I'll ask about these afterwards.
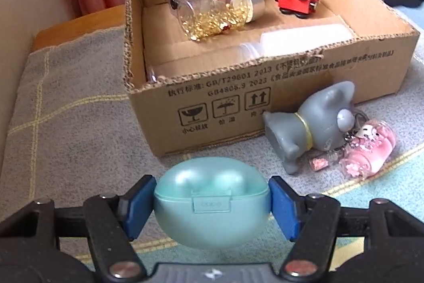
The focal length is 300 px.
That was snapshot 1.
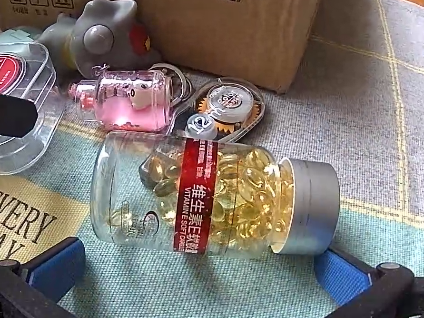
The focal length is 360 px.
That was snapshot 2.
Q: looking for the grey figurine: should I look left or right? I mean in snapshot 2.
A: Left.
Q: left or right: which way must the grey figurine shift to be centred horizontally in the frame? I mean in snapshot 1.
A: Left.
